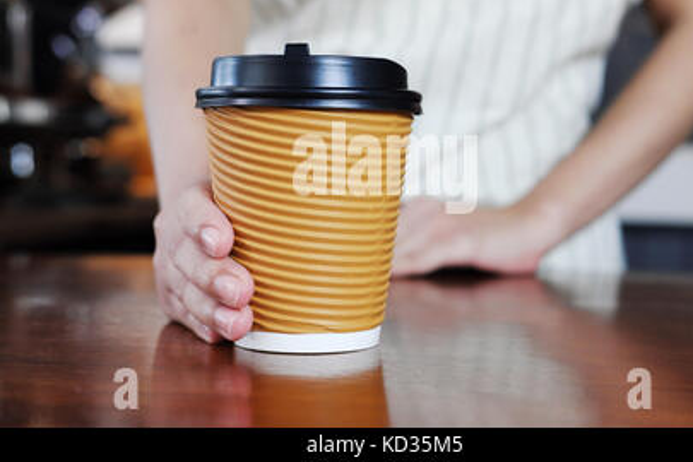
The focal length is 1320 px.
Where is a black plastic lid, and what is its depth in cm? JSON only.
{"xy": [308, 82], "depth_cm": 52.0}
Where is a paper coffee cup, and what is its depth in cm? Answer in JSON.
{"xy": [310, 189], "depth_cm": 53.2}
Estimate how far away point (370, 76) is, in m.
0.526
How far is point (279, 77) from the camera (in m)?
0.522
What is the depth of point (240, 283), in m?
0.541
